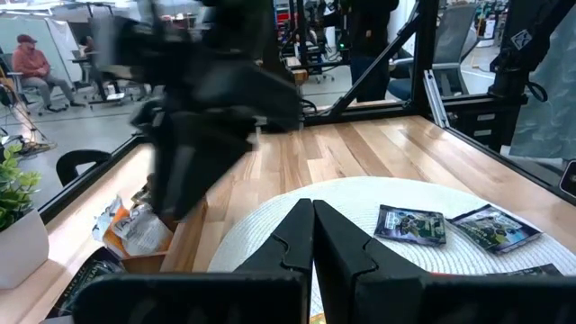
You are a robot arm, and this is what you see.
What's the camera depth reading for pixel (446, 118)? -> 65.2 cm
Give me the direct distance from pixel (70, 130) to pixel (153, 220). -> 375.2 cm
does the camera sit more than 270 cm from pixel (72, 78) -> yep
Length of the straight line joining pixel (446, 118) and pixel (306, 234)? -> 68.5 cm
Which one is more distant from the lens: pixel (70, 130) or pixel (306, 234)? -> pixel (70, 130)
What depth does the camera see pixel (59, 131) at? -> 325.3 cm
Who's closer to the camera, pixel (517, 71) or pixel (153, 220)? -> pixel (153, 220)
